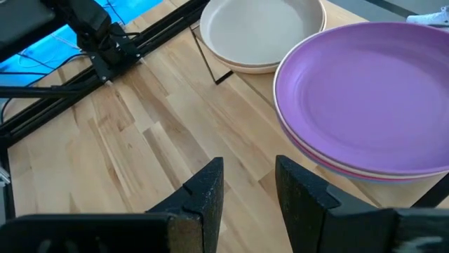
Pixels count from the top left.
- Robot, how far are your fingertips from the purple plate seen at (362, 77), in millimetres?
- 219 mm.
